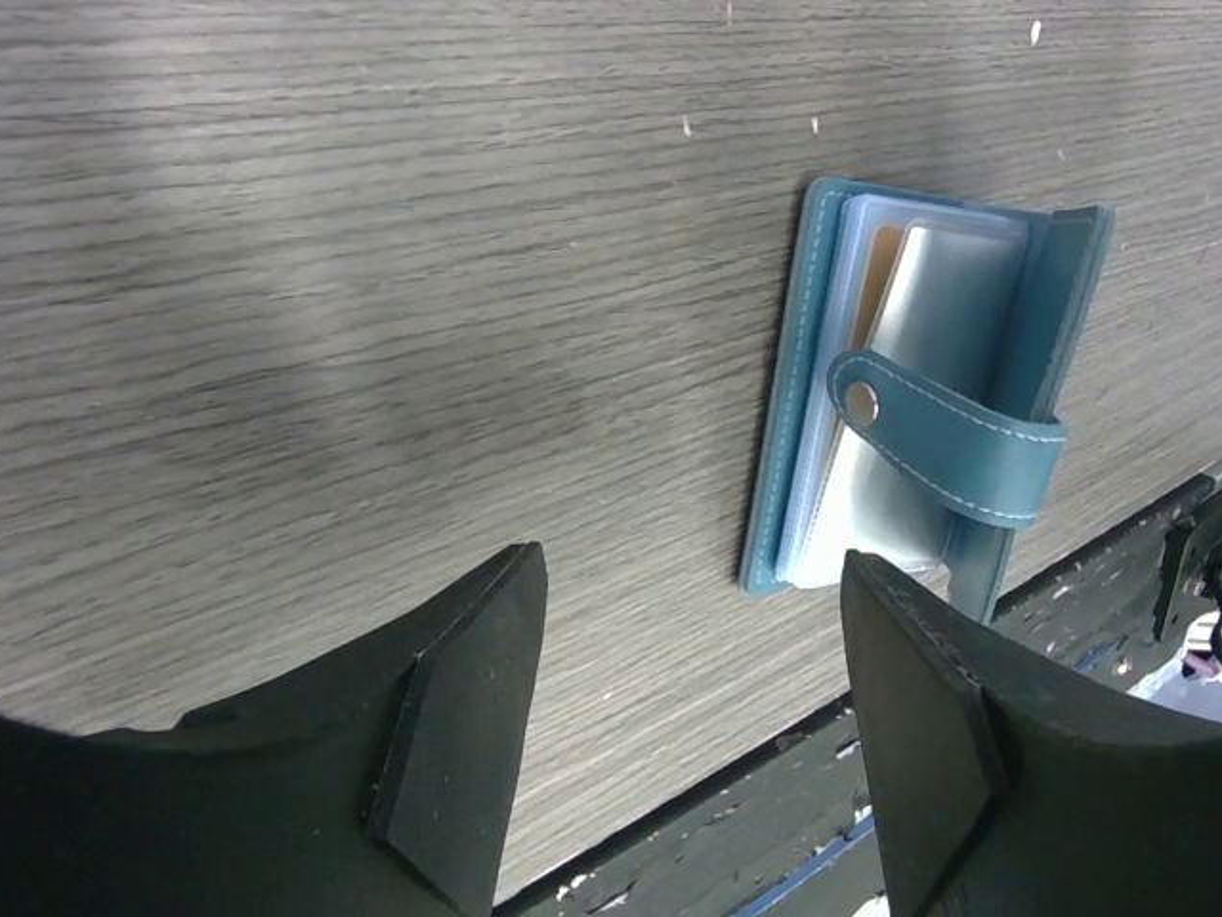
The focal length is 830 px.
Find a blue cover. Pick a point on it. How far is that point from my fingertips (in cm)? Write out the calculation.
Where the fingertips would meet: pixel (686, 563), depth: about 14.9 cm
Blue cover: pixel (970, 440), depth: about 15.9 cm
Ahead = object depth - fingertip depth = 15.9 - 14.9 = 1.0 cm
Right of the fingertips: about 5.5 cm
Down from the fingertips: about -2.2 cm
Distance = sqrt(ahead^2 + right^2 + down^2) = sqrt(1.0^2 + 5.5^2 + (-2.2)^2) = 6.0 cm
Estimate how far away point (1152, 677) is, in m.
0.444
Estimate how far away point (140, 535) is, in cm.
12.7
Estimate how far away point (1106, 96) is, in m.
0.243
